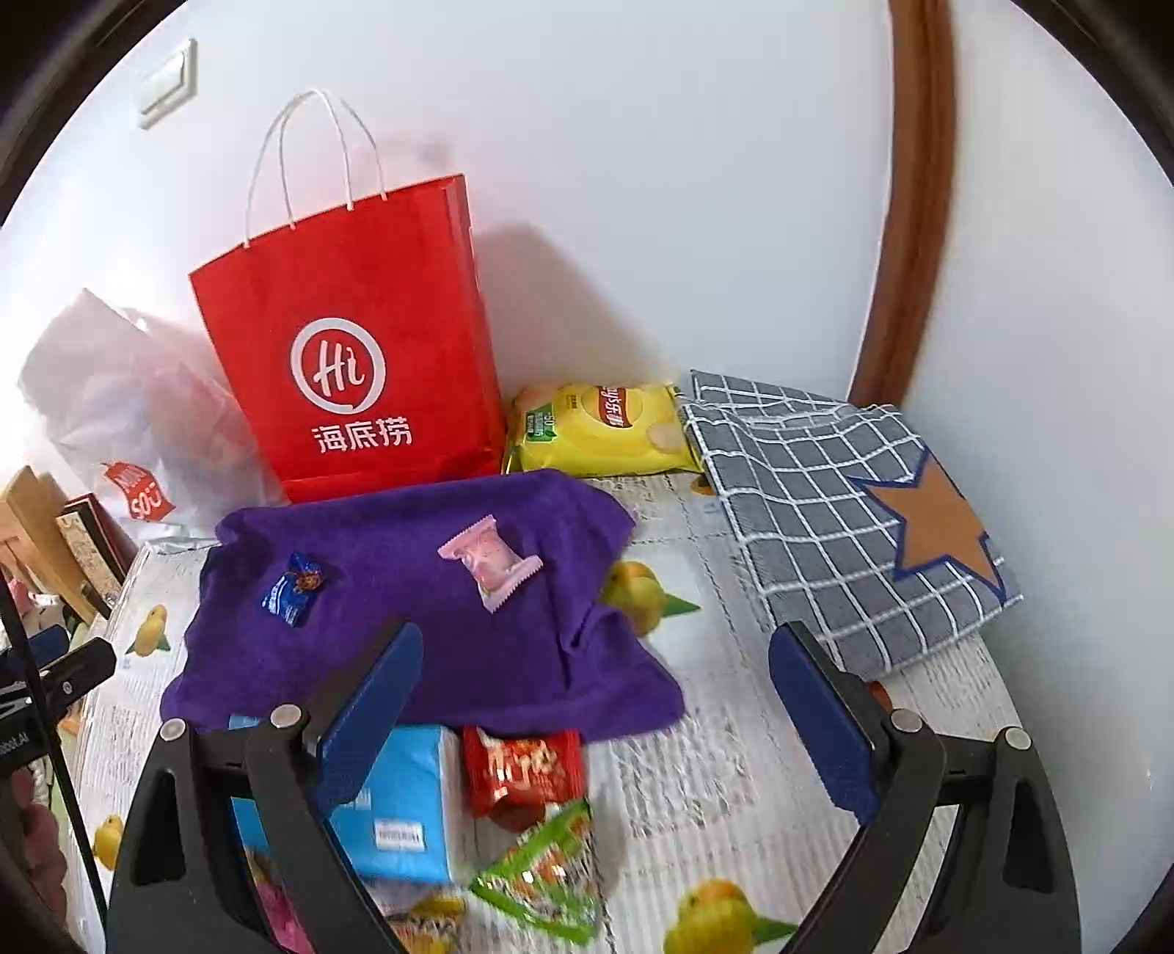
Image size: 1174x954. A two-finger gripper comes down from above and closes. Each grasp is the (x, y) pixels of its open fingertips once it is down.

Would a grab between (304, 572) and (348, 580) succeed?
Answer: No

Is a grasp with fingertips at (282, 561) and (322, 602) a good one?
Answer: Yes

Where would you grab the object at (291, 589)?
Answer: [[274, 573], [330, 602]]

